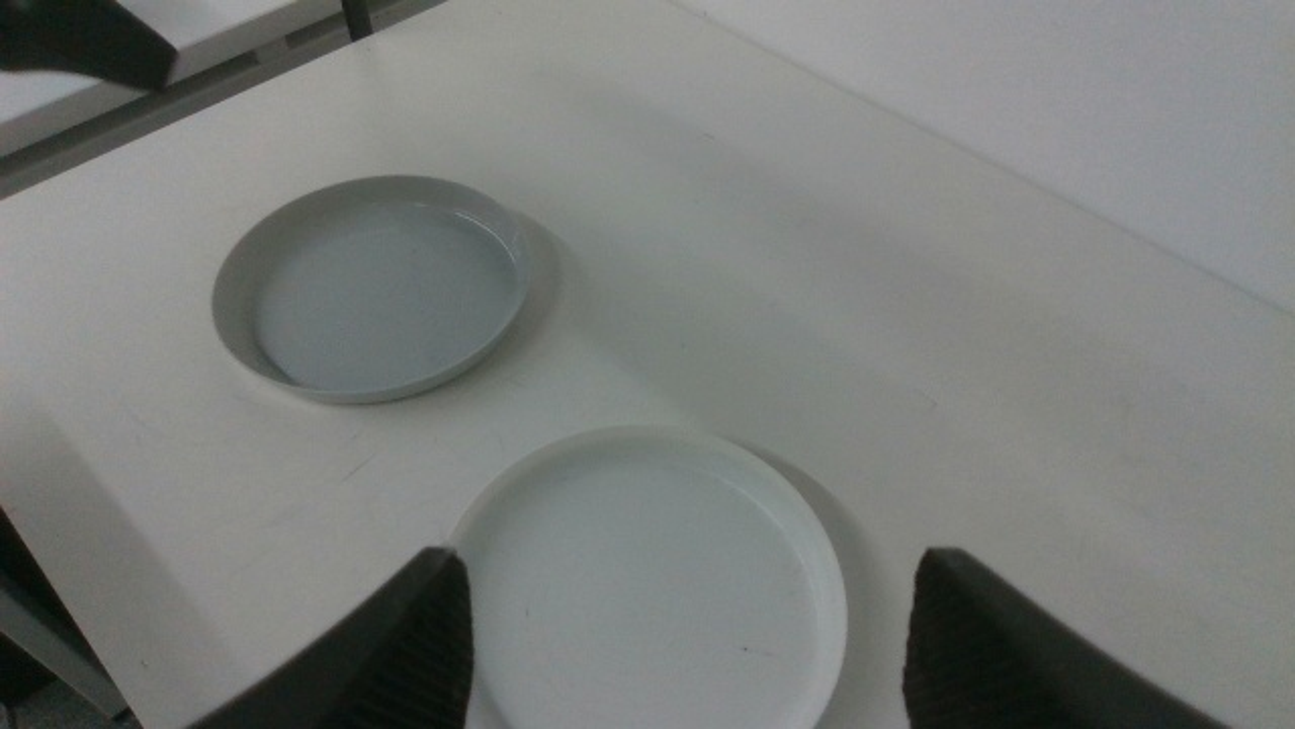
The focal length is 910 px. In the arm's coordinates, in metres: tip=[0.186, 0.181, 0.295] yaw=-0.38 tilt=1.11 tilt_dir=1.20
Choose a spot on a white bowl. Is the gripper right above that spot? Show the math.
White bowl: at (650, 578)
Going straight down, the gripper lands: below the image
Error right in the image ≈ -0.011 m
Error up in the image ≈ 0.168 m
Image right, in the arm's axes = (cos(yaw), sin(yaw)) = (cos(-0.38), sin(-0.38)) = (0.929, -0.371)
Image up, in the arm's axes = (-sin(yaw), cos(yaw)) = (0.371, 0.929)
Move = error right × image right + error up × image up = -0.011 × (0.929, -0.371) + 0.168 × (0.371, 0.929) = (0.052, 0.160) m
Target = tip + move = (0.186, 0.181) + (0.052, 0.160) = (0.238, 0.341) m
Distance to move = √(0.052² + 0.160²) = 0.168 m
Lined up (within 0.02 m)? 0.168 ≥ 0.02, so no
